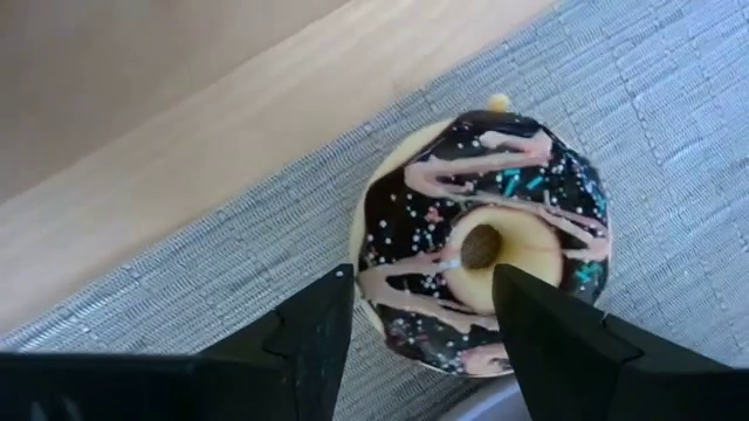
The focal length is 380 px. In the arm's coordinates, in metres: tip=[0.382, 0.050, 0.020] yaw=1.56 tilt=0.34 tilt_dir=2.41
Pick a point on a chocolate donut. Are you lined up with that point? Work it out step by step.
Chocolate donut: pixel (480, 239)
Spot straight below the gripper: (412, 279)
Offset right in the picture ≈ 0.023 m
Offset up in the picture ≈ 0.010 m
Picture right, in the arm's axes = (cos(yaw), sin(yaw)) = (cos(1.56), sin(1.56)) = (0.011, 1.000)
Picture up, in the arm's axes = (-sin(yaw), cos(yaw)) = (-1.000, 0.011)
Move = offset right × picture right + offset up × picture up = 0.023 × (0.011, 1.000) + 0.010 × (-1.000, 0.011) = (-0.010, 0.023) m
New position = tip + move = (0.382, 0.050) + (-0.010, 0.023) = (0.372, 0.073) m
Length of the move = √((-0.010)² + 0.023²) = 0.025 m
Lined up (within 0.02 m)? 0.025 ≥ 0.02, so no
